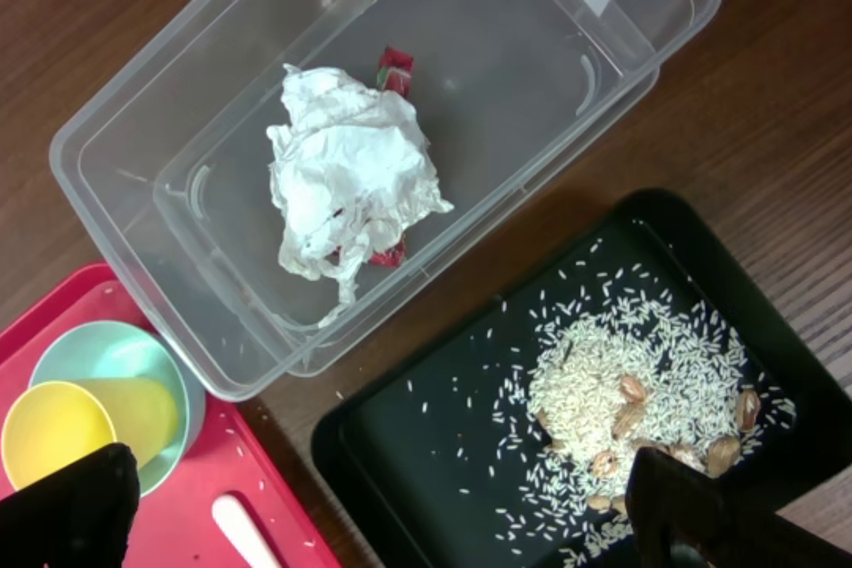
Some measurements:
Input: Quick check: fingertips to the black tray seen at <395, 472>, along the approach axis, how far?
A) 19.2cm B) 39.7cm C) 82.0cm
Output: A) 19.2cm
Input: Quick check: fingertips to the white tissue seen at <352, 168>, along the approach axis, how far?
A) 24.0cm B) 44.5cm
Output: A) 24.0cm
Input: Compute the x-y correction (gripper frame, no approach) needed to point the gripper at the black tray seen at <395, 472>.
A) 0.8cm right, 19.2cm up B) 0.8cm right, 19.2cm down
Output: B) 0.8cm right, 19.2cm down
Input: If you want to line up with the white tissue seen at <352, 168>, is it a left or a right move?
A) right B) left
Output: B) left
